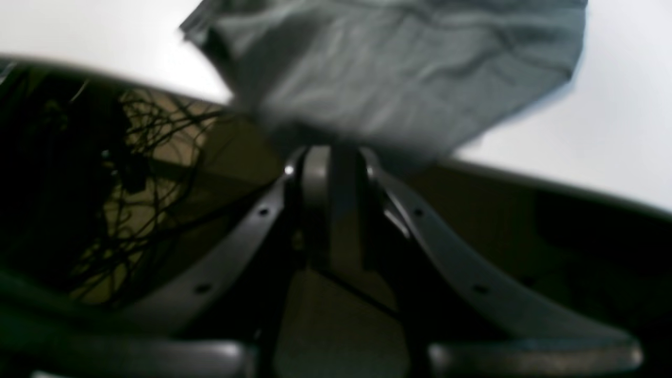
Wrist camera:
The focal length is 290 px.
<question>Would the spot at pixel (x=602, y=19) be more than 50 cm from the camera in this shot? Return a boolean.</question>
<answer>False</answer>
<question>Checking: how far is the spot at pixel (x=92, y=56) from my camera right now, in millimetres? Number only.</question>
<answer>146</answer>
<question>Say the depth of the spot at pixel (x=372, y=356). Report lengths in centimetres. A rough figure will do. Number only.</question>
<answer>76</answer>
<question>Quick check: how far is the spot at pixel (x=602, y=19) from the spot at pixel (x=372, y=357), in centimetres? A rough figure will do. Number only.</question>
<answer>80</answer>
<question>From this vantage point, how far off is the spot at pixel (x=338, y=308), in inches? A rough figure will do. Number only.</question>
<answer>32</answer>
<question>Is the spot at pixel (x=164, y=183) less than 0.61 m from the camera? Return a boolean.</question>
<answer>False</answer>
